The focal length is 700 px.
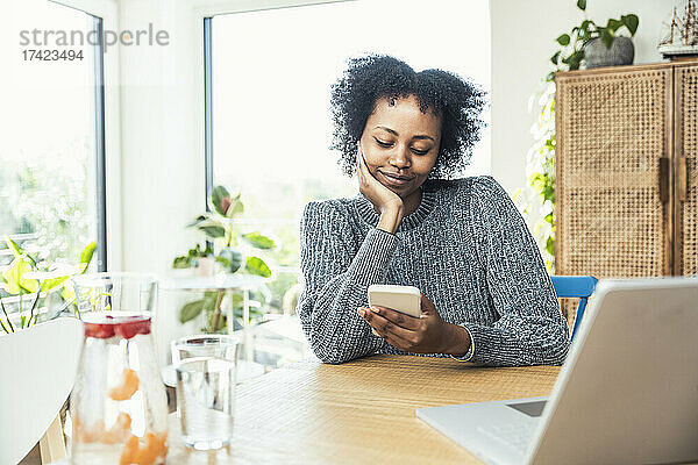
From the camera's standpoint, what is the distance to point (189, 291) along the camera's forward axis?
3.47m

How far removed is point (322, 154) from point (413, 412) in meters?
2.79

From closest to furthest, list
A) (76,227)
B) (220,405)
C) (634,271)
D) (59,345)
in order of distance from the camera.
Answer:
(220,405) → (59,345) → (634,271) → (76,227)

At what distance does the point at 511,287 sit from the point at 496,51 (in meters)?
2.02

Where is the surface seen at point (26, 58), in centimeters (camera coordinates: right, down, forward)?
(-139, -75, 304)

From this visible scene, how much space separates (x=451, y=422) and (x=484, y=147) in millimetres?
2592

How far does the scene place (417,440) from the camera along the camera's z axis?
0.88 metres

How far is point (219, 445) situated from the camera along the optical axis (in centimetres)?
85

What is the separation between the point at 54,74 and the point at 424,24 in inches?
69.3

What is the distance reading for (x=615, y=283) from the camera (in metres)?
0.64

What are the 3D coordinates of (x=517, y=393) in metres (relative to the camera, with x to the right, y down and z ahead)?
(0.27, 0.26, 1.12)

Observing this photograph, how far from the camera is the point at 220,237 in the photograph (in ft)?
12.2

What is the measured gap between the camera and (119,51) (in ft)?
11.8

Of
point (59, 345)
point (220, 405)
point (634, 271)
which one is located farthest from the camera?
point (634, 271)

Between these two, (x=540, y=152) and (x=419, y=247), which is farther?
(x=540, y=152)

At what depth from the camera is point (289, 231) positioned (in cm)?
380

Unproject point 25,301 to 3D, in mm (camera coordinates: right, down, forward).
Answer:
(-1380, 295, 2996)

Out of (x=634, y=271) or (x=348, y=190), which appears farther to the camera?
(x=348, y=190)

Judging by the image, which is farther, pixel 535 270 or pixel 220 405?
pixel 535 270

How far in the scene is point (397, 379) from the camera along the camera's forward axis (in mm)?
1212

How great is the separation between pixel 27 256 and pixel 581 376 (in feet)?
9.11

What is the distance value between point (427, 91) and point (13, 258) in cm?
207

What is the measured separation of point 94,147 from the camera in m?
3.51
